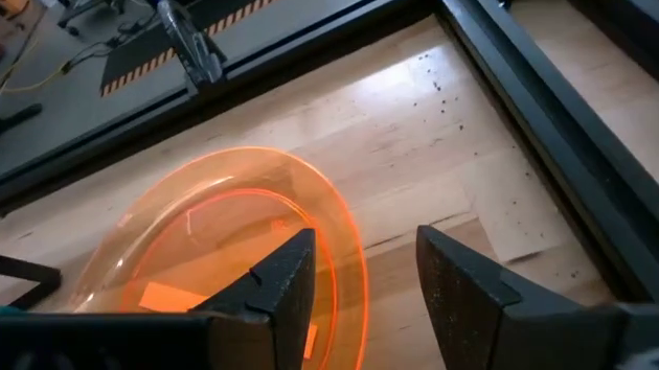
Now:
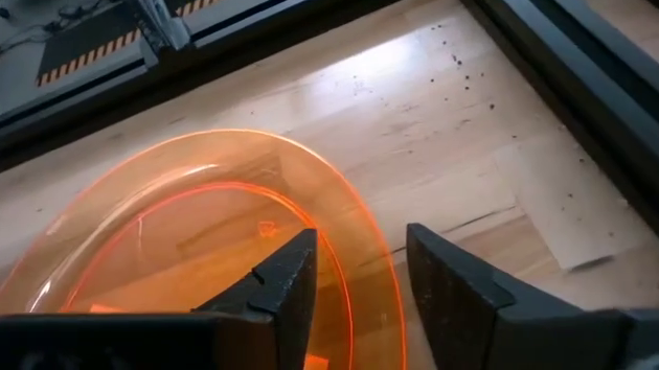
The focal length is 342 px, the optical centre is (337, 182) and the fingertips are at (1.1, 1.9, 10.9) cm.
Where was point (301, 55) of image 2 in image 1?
[313, 82]
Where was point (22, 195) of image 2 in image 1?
[98, 197]
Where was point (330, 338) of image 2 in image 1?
[321, 310]
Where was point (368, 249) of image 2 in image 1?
[352, 244]
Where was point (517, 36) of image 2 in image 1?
[480, 67]
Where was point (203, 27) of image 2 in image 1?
[234, 61]
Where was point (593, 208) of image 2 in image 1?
[531, 213]
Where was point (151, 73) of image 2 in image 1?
[192, 101]
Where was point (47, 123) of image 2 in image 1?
[117, 142]
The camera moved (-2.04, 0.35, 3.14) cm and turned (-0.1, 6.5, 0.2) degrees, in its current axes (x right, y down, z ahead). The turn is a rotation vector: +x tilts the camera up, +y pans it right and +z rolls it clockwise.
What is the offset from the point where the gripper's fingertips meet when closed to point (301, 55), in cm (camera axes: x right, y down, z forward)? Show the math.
Same point in image 1: (313, 82)
Lens distortion: small
With the camera's turn undone = (313, 82) rotated by (0.1, -6.5, -0.2) degrees = (273, 80)
Disparity in x = 273 - 301 = -28 px
Pixels from centre = 273 - 337 = -64 px
Depth = (focal length · move right - pixels from centre · move ahead) / disparity = (342 · (-2.04) - (-64) · 3.14) / (-28) = (-697.68 - (-200.96)) / (-28) = -496.72 / (-28) = 17.7 cm
Right of the camera = (x - centre x) · depth / focal length = (301 - 337) · 17.7 / 342 = -1.9 cm
Down from the camera = (y - centre y) · depth / focal length = (55 - 182) · 17.7 / 342 = -6.6 cm
Offset = (right, down, depth) - fingertips = (-1.9, -6.6, 17.7) - (1.1, 1.9, 10.9) = (-3.0, -8.5, 6.8) cm
Between the fingers? no
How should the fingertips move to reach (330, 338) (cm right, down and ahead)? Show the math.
Same point in image 1: (321, 310)
Lens distortion: small
With the camera's turn undone = (321, 310) rotated by (0.1, -6.5, -0.2) degrees = (282, 311)
Disparity in x = 282 - 330 = -48 px
Pixels from centre = 282 - 337 = -55 px
Depth = (focal length · move right - pixels from centre · move ahead) / disparity = (342 · (-2.04) - (-55) · 3.14) / (-48) = (-697.68 - (-172.7)) / (-48) = -524.98 / (-48) = 10.9 cm
Right of the camera = (x - centre x) · depth / focal length = (330 - 337) · 10.9 / 342 = -0.2 cm
Down from the camera = (y - centre y) · depth / focal length = (338 - 182) · 10.9 / 342 = 5.0 cm
Offset = (right, down, depth) - fingertips = (-0.2, 5.0, 10.9) - (1.1, 1.9, 10.9) = (-1.3, 3.1, 0.0) cm
Between the fingers? no
